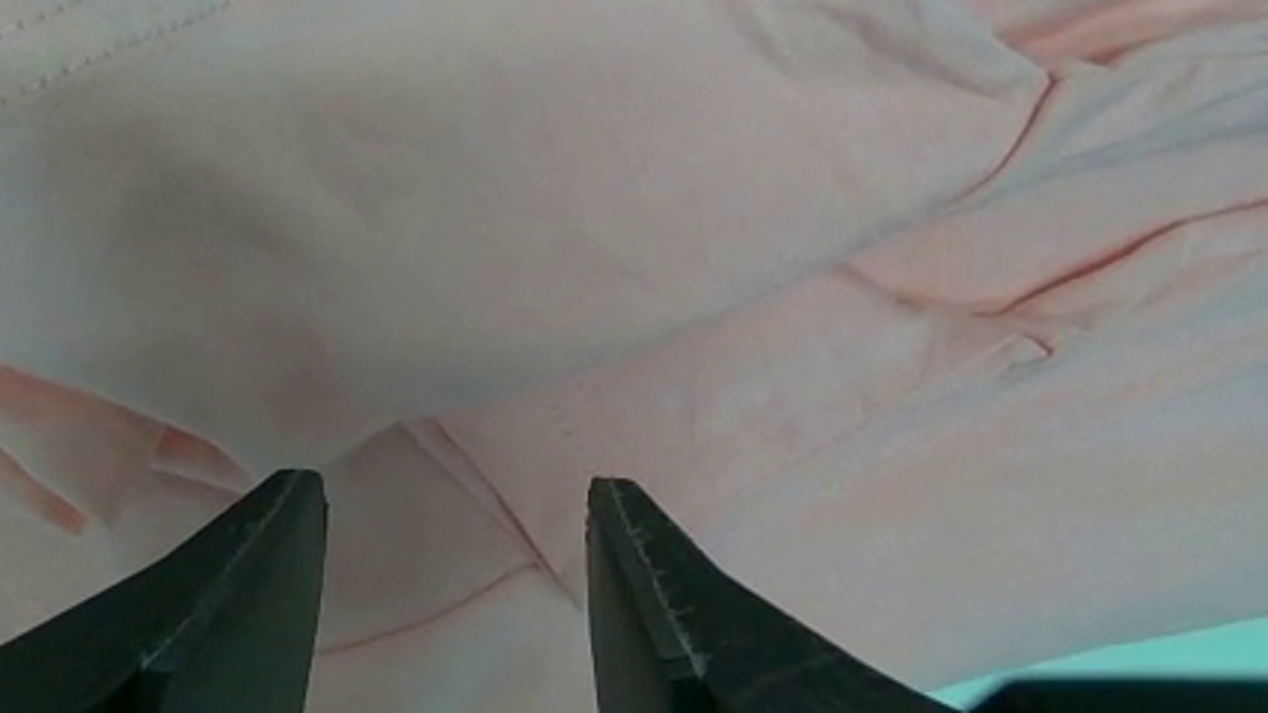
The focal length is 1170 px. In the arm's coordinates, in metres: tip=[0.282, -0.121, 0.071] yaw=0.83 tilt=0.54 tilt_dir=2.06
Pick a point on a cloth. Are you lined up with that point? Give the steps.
Cloth: pixel (859, 99)
Going straight down, the gripper lands at: (412, 394)
Error right in the picture ~ 0.068 m
Error up in the picture ~ 0.044 m
Picture right, in the arm's axes = (cos(yaw), sin(yaw)) = (cos(0.83), sin(0.83)) = (0.675, 0.738)
Picture up, in the arm's axes = (-sin(yaw), cos(yaw)) = (-0.738, 0.675)
Move = error right * picture right + error up * picture up = 0.068 * (0.675, 0.738) + 0.044 * (-0.738, 0.675) = (0.013, 0.080) m
Goal = tip + move = (0.282, -0.121) + (0.013, 0.080) = (0.295, -0.041) m
Length of the move = sqrt(0.013**2 + 0.080**2) = 0.081 m
Lined up (within 0.02 m)? 0.081 >= 0.02, so no
